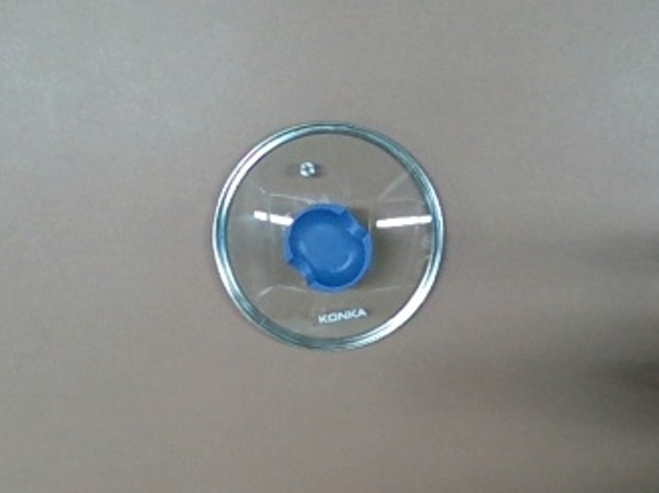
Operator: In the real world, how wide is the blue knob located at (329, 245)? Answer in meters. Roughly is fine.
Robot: 0.06 m
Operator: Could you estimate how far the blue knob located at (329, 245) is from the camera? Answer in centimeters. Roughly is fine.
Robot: 53 cm
